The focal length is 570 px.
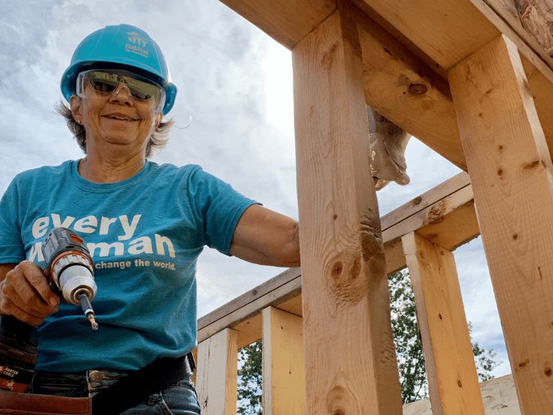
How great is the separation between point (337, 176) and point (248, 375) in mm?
9706

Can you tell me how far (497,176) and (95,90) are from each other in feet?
4.22

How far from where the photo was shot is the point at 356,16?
1580 mm

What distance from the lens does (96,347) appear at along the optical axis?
56.2 inches

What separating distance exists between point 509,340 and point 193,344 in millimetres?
828

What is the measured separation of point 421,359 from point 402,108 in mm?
8101

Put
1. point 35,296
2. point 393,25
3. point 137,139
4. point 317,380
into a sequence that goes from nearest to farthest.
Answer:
1. point 317,380
2. point 35,296
3. point 393,25
4. point 137,139

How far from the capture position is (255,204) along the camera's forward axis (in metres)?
1.70

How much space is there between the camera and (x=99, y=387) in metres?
1.38

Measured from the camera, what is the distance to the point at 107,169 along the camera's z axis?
6.14 ft

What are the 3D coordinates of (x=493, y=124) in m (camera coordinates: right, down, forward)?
(0.62, -0.24, 1.59)

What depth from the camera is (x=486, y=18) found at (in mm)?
1613

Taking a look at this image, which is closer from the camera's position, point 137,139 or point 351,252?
point 351,252

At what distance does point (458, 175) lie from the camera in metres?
2.67

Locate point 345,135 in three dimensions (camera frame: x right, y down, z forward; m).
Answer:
(0.16, -0.17, 1.29)

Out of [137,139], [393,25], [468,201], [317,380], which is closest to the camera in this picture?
[317,380]

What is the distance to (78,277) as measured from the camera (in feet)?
4.34

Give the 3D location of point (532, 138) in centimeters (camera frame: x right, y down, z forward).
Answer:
(68, -18, 148)

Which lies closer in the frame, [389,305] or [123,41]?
[389,305]

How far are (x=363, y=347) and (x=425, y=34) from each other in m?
1.00

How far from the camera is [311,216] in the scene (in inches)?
51.5

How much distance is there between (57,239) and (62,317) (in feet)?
0.66
